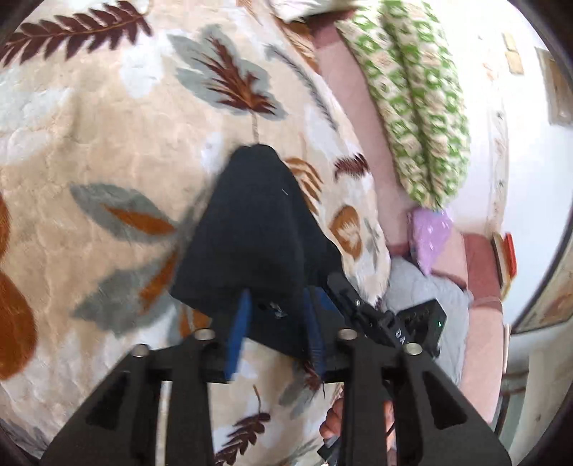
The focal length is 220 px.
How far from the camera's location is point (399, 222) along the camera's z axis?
603 millimetres

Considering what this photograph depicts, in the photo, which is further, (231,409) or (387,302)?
(387,302)

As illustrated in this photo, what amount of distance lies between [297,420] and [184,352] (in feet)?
0.935

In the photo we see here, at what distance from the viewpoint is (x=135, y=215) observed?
116mm

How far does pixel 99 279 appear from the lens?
9.2 cm

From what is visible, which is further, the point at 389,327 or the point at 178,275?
the point at 389,327

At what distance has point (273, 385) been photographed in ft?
0.675

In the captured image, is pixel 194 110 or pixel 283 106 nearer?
pixel 194 110

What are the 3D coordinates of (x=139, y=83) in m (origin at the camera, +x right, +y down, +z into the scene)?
(-0.096, -0.107, 0.105)

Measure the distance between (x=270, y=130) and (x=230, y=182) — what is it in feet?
0.341

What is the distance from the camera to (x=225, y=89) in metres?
0.174

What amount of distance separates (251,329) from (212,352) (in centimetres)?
12.2

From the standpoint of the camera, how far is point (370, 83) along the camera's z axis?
348 millimetres

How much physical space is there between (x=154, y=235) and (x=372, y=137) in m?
0.514

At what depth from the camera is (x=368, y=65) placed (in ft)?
1.030

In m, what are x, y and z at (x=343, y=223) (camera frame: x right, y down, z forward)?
(0.119, -0.021, 0.376)

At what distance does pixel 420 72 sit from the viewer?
24.4cm

